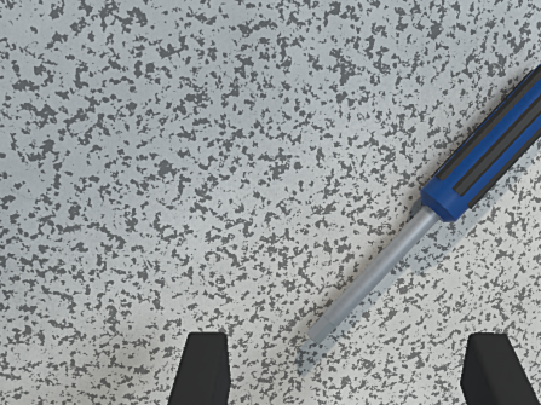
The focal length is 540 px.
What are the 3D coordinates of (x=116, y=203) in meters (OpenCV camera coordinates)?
(-0.051, 0.000, 0.186)

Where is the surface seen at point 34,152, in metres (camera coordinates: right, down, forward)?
(-0.074, -0.016, 0.176)

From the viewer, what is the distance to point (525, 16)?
19.7 cm

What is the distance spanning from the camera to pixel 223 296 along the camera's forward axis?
8.05 inches

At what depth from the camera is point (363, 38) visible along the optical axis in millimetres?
187

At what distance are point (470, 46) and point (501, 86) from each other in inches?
0.84

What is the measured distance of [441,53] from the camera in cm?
19.5

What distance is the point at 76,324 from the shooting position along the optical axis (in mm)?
196

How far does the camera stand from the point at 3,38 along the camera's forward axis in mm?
166

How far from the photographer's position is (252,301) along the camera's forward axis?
0.681 ft

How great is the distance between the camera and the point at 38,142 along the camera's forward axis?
176 millimetres
